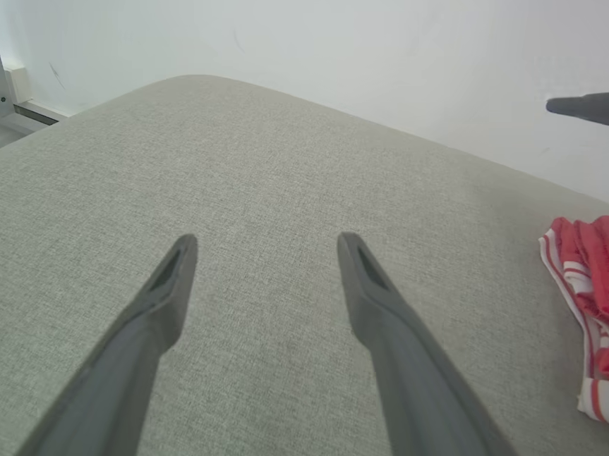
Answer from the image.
From the camera's point of view, is the spot at pixel x=291, y=436 or the spot at pixel x=411, y=151 farther away?
I'd go with the spot at pixel x=411, y=151.
Does the camera see the spot at pixel x=296, y=41 at a greater distance than the spot at pixel x=395, y=190? Yes or no?
Yes.
distance camera the spot at pixel x=483, y=161
Use centimeters.
That's 44.0 centimeters.
What is the distance between the spot at pixel x=291, y=436 and the spot at pixel x=325, y=45, measured point to point (centimeters)?
Estimated: 61.5 centimeters.
Using depth, how far is the spot at pixel x=296, y=41 from the spot at pixel x=411, y=151 (centimeters)?
The distance is about 35.0 centimeters.
If I'm looking through this camera, how far away is the spot at pixel x=354, y=97 (centimeters)?
Looks like 64.5 centimeters.
Compute the depth of the spot at pixel x=325, y=45 in camera coordinates. Use centimeters.
60.8 centimeters from the camera.
I'd like to know the distance between the spot at pixel x=354, y=97 and the spot at pixel x=395, y=190. Use centimeters.
approx 38.6 centimeters
